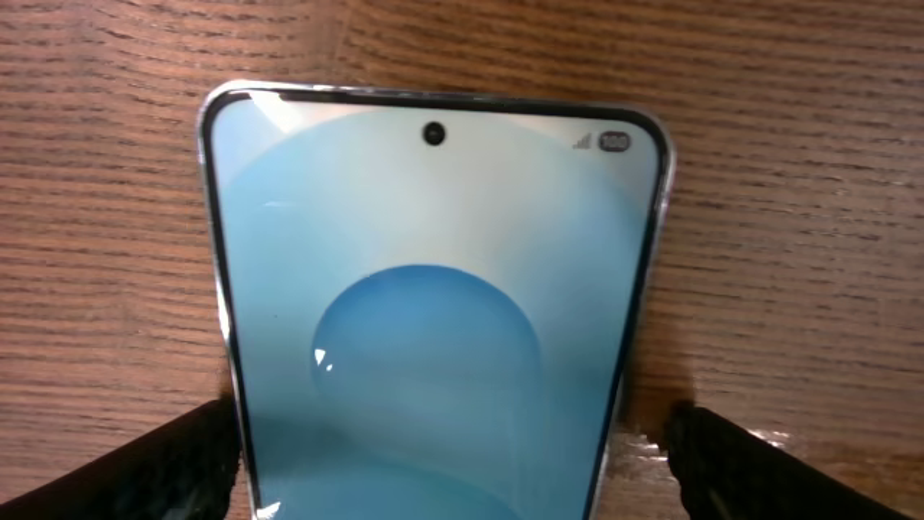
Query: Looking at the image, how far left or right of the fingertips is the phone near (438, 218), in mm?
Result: 3 mm to the left
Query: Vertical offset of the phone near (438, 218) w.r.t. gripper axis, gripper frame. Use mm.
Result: 44 mm up
